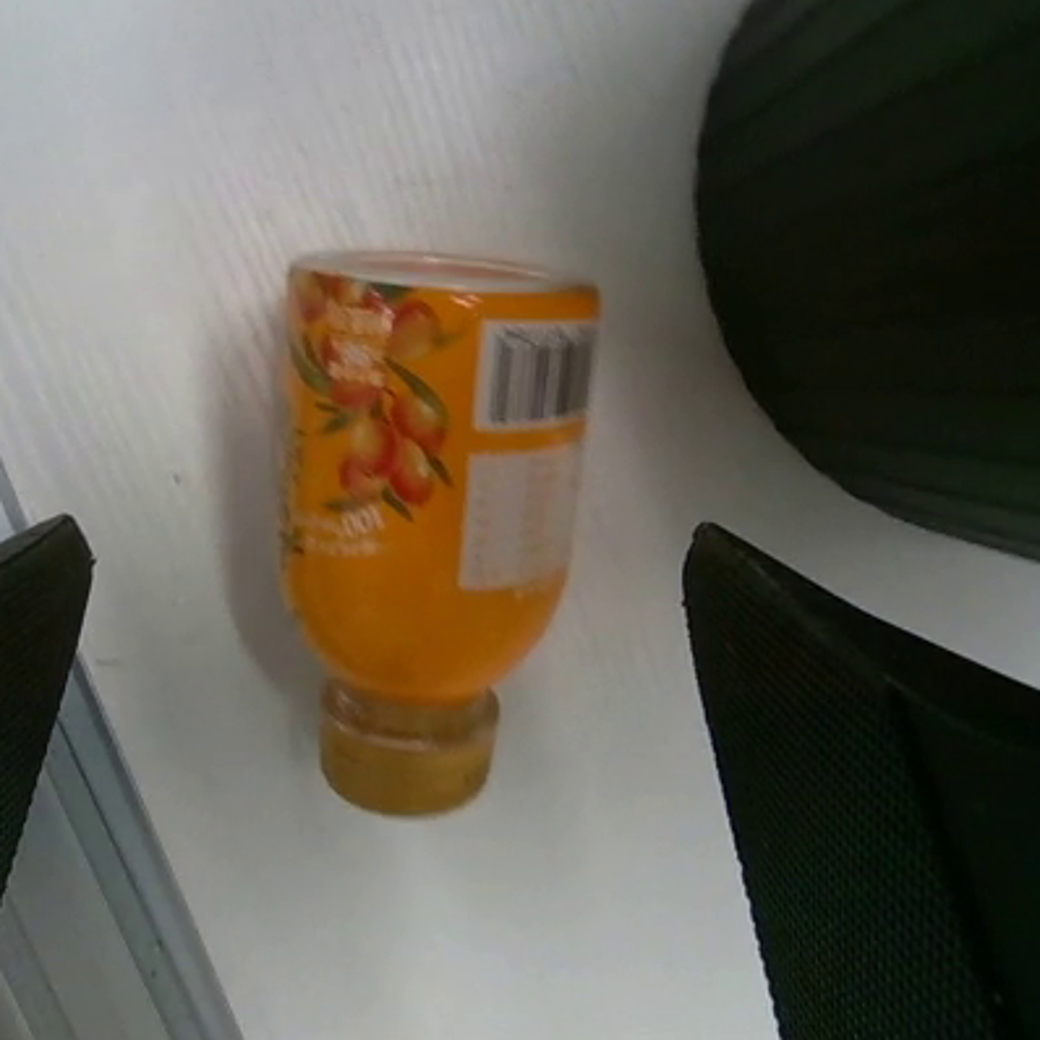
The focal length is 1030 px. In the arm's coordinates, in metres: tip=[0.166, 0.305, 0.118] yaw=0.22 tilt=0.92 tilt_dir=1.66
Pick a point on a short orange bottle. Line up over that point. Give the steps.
Short orange bottle: pixel (437, 377)
Spot straight below the gripper: (353, 529)
Error right in the image ≈ 0.012 m
Error up in the image ≈ 0.027 m
Image right, in the arm's axes = (cos(yaw), sin(yaw)) = (cos(0.22), sin(0.22)) = (0.976, 0.218)
Image up, in the arm's axes = (-sin(yaw), cos(yaw)) = (-0.218, 0.976)
Move = error right × image right + error up × image up = 0.012 × (0.976, 0.218) + 0.027 × (-0.218, 0.976) = (0.006, 0.029) m
New position = tip + move = (0.166, 0.305) + (0.006, 0.029) = (0.172, 0.334) m
Distance to move = √(0.006² + 0.029²) = 0.030 m
Lined up before the move (within 0.02 m)? 0.030 ≥ 0.02, so no
